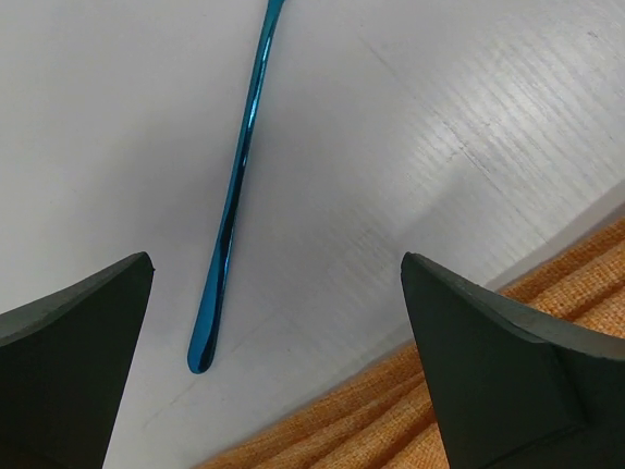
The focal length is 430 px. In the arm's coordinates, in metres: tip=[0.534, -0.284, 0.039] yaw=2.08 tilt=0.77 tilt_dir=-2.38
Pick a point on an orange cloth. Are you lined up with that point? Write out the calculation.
Orange cloth: at (375, 422)
Going straight down, the gripper lands at: (287, 250)
Offset right in the image: about 0.036 m
Offset up in the image: about -0.060 m
Image right, in the arm's axes = (cos(yaw), sin(yaw)) = (cos(2.08), sin(2.08)) = (-0.487, 0.873)
Image up, in the arm's axes = (-sin(yaw), cos(yaw)) = (-0.873, -0.487)
Move = offset right * image right + offset up * image up = 0.036 * (-0.487, 0.873) + (-0.060) * (-0.873, -0.487) = (0.035, 0.061) m
Target = tip + move = (0.534, -0.284) + (0.035, 0.061) = (0.569, -0.223) m
Distance to move = sqrt(0.035^2 + 0.061^2) = 0.070 m
Lined up (within 0.02 m)? 0.070 >= 0.02, so no
